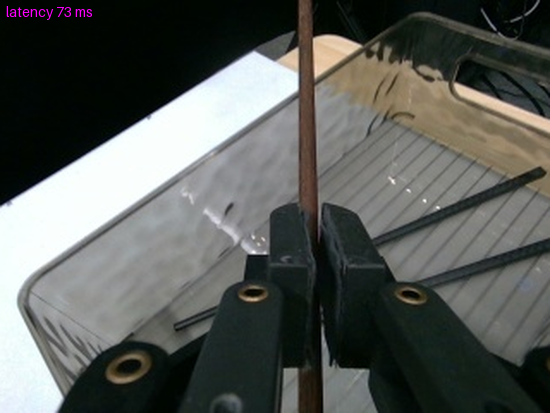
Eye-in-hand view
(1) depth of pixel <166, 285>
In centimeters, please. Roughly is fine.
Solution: 20 cm
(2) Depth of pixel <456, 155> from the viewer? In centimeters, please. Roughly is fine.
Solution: 25 cm
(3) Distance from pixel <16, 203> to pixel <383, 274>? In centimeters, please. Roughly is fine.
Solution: 30 cm
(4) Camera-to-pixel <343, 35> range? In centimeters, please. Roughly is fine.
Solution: 125 cm
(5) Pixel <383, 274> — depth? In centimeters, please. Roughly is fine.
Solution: 7 cm
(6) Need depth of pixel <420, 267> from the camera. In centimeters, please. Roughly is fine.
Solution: 21 cm
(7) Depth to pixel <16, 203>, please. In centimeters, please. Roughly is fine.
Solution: 28 cm
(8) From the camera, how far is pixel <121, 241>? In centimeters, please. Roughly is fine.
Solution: 17 cm
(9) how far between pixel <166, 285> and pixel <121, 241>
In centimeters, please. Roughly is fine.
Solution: 5 cm
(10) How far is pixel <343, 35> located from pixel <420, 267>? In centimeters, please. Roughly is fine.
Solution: 122 cm
